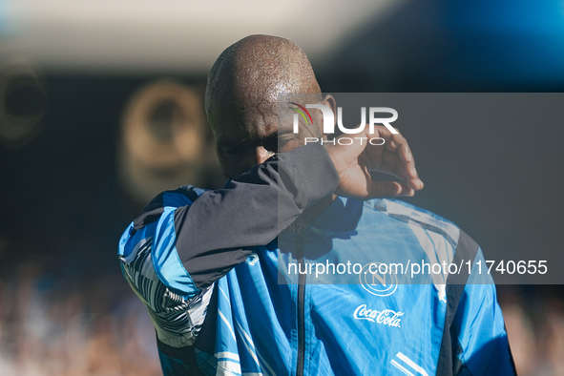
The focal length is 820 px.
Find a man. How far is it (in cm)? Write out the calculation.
Location: (302, 230)
Opposite edges: (182, 187), (511, 373)
Apparent size = √((511 − 182)² + (373 − 187)²) = 378 px
Physical size ≈ 55.0 cm
Depth = focal length × physical size / apparent size = 820 × 55.0 / 378 = 119.3 cm
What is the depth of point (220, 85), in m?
1.248
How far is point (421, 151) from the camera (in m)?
1.413
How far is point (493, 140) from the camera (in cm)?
157.3
